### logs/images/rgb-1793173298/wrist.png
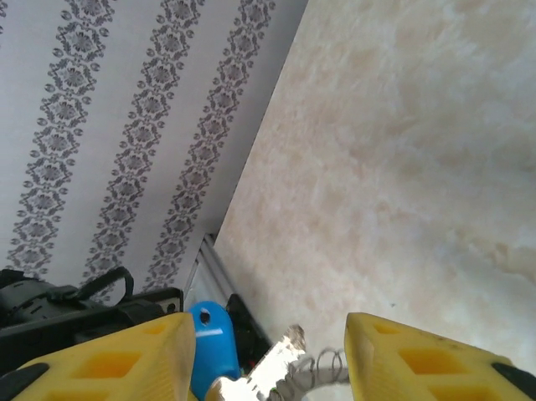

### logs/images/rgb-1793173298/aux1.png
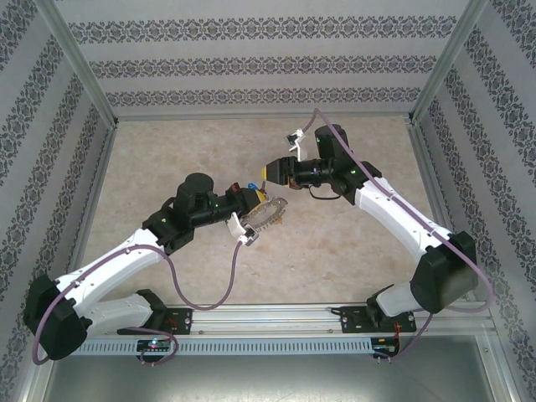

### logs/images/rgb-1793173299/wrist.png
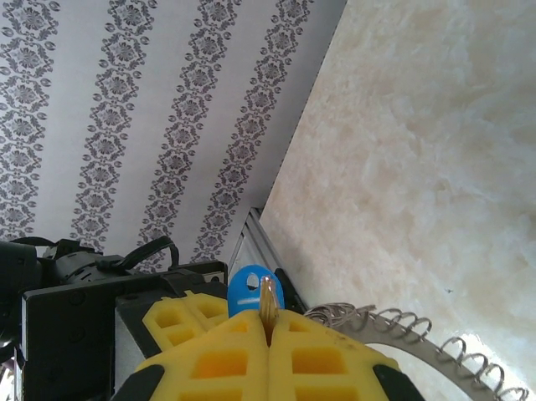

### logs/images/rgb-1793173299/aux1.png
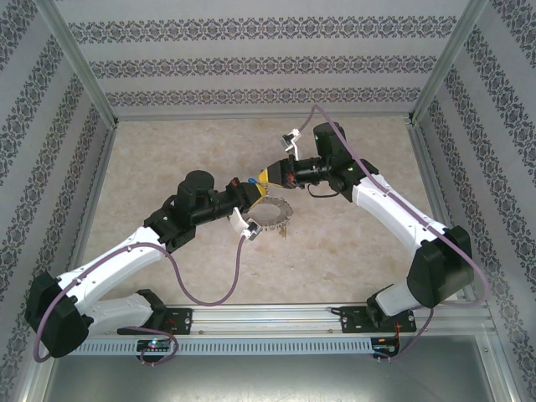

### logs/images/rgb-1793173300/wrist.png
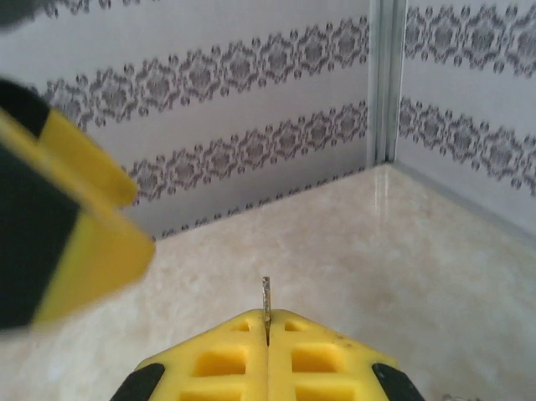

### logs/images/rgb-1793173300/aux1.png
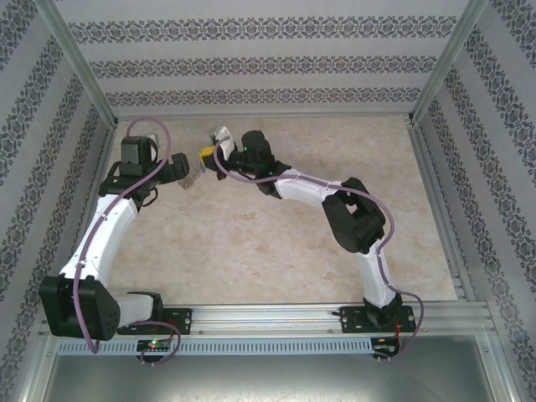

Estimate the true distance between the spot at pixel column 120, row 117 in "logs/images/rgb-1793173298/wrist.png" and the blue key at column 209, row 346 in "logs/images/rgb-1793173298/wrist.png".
23.5 inches

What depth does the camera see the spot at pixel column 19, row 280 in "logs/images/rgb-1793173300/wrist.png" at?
3.0 inches

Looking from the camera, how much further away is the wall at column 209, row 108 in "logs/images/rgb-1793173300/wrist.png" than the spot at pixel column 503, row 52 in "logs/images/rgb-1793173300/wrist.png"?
4.4 inches

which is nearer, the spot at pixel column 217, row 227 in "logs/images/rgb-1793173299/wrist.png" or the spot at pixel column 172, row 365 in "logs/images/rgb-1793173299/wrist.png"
The spot at pixel column 172, row 365 in "logs/images/rgb-1793173299/wrist.png"

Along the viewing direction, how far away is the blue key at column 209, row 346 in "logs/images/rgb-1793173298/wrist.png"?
4.7 inches

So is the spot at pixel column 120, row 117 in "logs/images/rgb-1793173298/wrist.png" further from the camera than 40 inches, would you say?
No

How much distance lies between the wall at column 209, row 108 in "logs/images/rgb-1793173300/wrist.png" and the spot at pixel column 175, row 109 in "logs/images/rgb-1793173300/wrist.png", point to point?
2.0 inches

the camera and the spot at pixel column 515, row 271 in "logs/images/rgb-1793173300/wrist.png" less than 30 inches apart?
Yes

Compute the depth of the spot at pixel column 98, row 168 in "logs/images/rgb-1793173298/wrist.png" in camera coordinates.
24.9 inches

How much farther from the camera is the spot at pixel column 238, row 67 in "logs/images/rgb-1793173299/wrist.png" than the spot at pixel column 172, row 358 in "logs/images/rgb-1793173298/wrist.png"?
22.3 inches

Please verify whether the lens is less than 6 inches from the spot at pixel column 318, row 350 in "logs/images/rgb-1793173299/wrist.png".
Yes

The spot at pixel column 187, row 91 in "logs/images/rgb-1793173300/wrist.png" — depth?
18.5 inches

